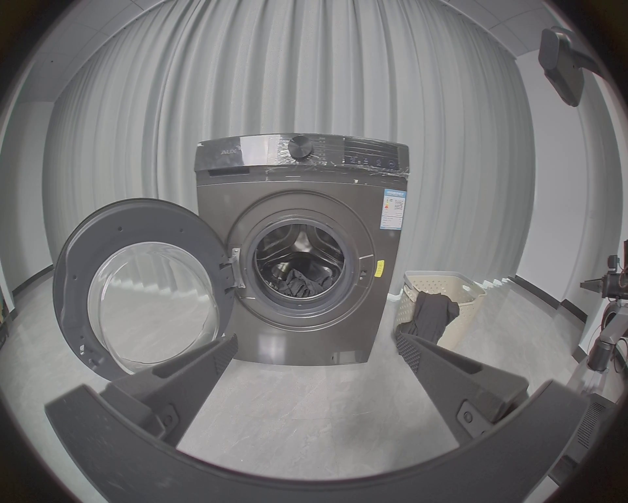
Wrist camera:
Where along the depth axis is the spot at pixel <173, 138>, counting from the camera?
About 73.9cm
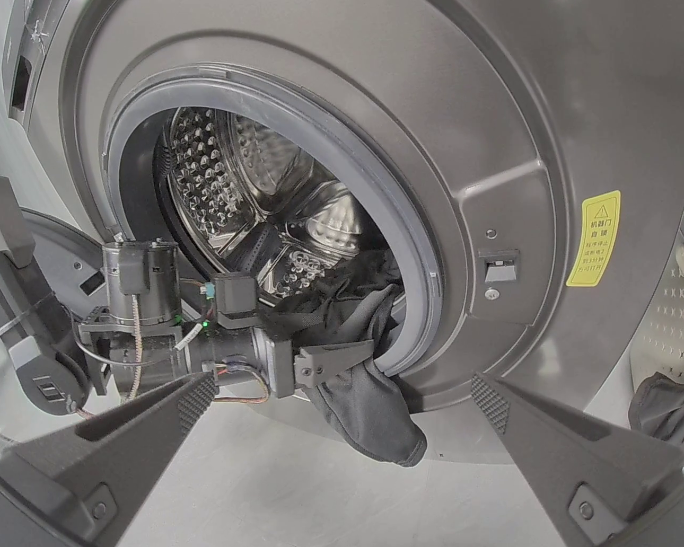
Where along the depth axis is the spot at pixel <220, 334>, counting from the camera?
About 21.0cm
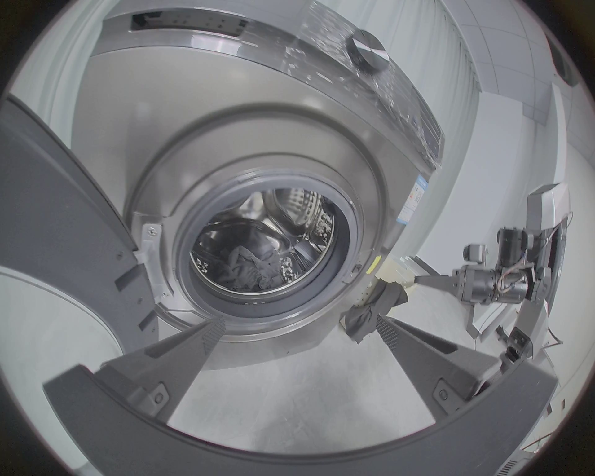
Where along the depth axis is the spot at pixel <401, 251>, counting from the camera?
About 173.9cm
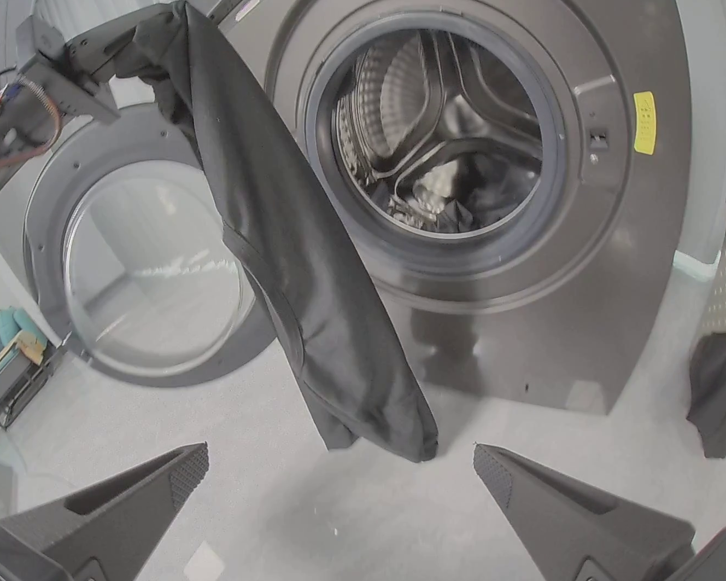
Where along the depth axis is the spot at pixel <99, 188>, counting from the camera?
About 27.8cm
